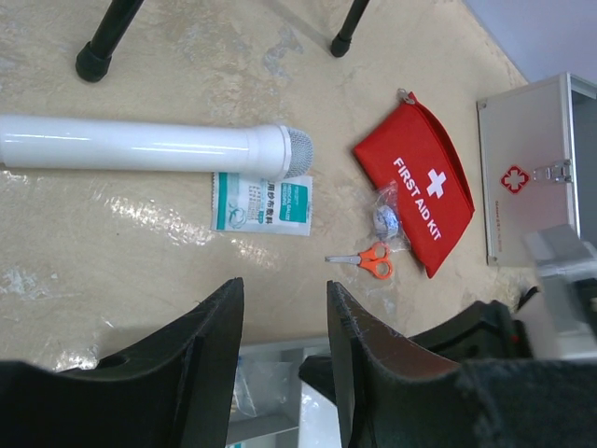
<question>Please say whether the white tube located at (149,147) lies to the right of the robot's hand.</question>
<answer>nope</answer>
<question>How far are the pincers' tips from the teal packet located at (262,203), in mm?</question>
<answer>That's about 184mm.</answer>
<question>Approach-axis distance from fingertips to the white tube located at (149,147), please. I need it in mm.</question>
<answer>124mm.</answer>
